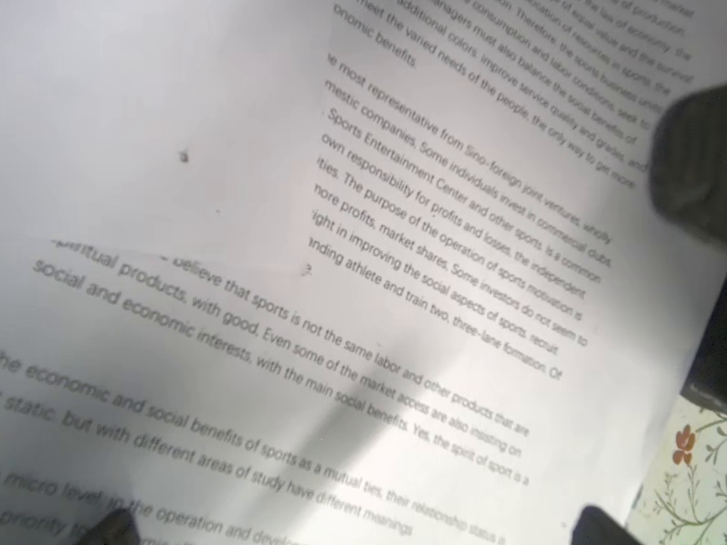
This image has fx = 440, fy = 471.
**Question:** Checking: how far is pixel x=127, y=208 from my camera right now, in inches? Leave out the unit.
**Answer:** 3.7

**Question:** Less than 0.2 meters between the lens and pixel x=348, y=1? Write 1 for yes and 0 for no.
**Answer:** 1

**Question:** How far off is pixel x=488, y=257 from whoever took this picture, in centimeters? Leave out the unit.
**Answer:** 14.1

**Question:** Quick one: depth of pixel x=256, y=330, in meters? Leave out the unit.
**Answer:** 0.109

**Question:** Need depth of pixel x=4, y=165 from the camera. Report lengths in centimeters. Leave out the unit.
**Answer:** 8.4

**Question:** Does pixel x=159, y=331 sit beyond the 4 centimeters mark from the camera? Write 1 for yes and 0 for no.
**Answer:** 1

